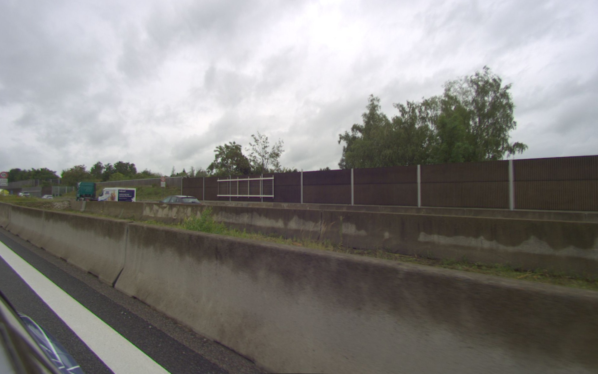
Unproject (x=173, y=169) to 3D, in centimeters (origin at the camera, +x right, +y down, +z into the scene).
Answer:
(-2842, -380, 7269)

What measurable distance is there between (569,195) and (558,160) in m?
2.12

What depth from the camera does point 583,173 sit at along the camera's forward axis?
18.2 m

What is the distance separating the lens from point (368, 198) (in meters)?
27.2

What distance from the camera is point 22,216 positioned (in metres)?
10.9

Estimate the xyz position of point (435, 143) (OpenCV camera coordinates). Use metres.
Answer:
(18.58, -5.41, 40.79)

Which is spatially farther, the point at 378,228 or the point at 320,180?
the point at 320,180

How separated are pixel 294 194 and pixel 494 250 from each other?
87.6ft

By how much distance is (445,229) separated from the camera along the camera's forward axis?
693 cm

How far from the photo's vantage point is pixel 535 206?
64.3 feet

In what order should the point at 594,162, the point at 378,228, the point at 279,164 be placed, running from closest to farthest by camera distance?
the point at 378,228
the point at 594,162
the point at 279,164

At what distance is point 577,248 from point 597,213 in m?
15.7

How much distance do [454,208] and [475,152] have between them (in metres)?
17.0

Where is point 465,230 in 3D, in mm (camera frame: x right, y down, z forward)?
(3674, 924, 6660)

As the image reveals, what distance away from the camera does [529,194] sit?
1984cm

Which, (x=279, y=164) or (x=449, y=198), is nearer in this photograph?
(x=449, y=198)

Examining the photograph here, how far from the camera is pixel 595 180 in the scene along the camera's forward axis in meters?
17.9

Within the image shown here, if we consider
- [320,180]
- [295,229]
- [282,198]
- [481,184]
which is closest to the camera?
[295,229]

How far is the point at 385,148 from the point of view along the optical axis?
34789 mm

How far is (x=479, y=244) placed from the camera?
6.47 meters

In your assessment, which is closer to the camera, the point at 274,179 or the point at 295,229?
the point at 295,229

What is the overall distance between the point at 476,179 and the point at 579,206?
220 inches

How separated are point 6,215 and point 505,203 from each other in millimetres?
27541
